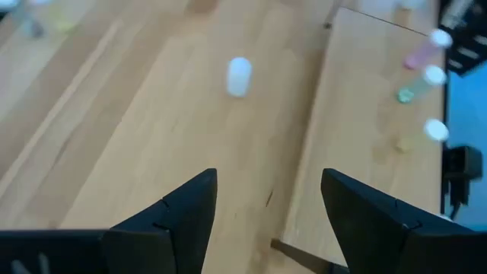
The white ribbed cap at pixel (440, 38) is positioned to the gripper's right.
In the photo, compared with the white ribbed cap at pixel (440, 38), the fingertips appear lower.
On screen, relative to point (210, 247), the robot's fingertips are higher.
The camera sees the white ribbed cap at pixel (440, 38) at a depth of 34.0cm.
